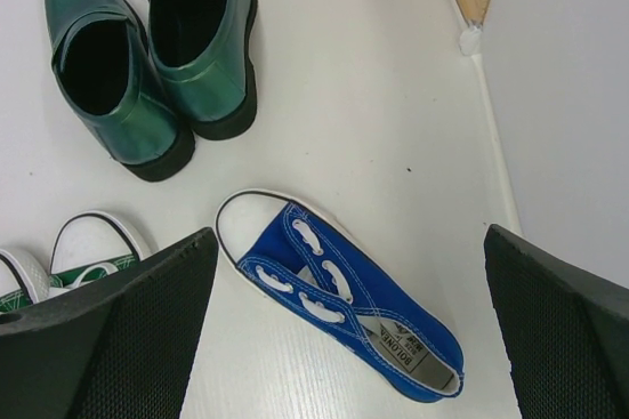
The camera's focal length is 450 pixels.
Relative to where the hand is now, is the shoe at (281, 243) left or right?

left

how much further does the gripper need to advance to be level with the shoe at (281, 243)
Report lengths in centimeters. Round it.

12 centimeters

